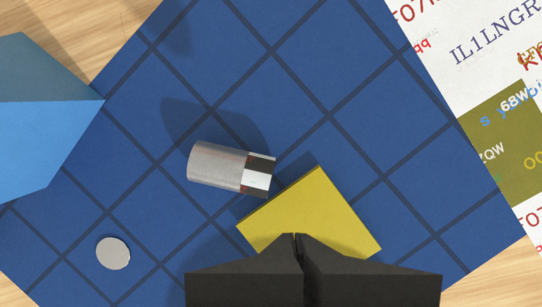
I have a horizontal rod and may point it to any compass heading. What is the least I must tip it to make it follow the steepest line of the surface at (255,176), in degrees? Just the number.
11
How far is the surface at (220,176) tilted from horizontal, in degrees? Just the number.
11
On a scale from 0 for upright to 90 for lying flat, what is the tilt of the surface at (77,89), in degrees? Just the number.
0
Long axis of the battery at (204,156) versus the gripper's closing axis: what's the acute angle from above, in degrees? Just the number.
12
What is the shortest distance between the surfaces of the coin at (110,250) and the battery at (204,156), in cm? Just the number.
7.7
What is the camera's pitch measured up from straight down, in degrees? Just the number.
12
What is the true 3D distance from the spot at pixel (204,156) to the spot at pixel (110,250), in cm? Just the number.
11.2
